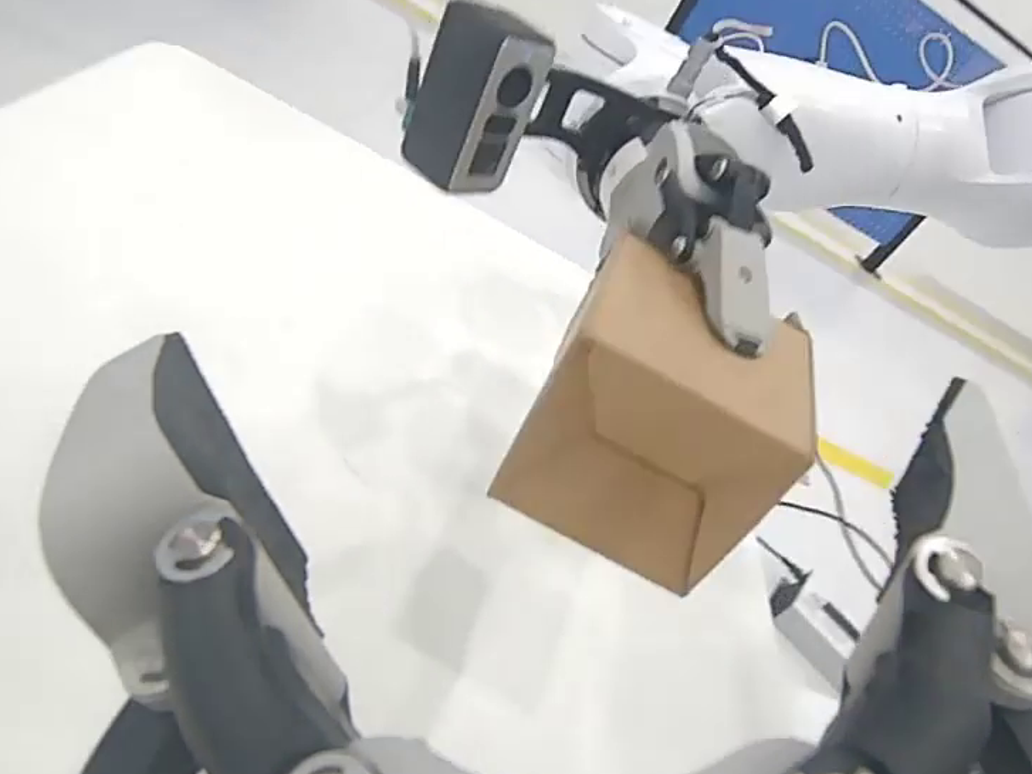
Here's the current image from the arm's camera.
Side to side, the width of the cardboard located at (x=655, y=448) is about 0.08 m.
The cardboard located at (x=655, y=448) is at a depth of 0.21 m.
